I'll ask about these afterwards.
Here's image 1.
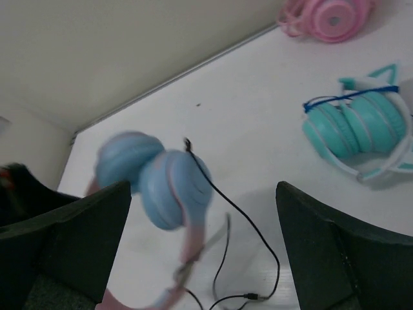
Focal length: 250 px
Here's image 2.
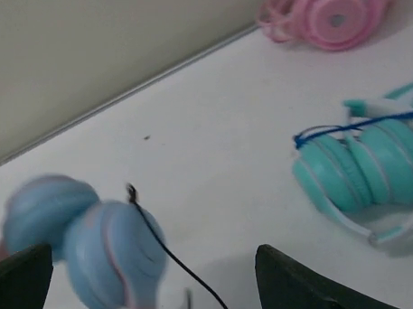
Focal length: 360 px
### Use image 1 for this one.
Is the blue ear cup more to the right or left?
Left.

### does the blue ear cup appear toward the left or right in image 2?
Left.

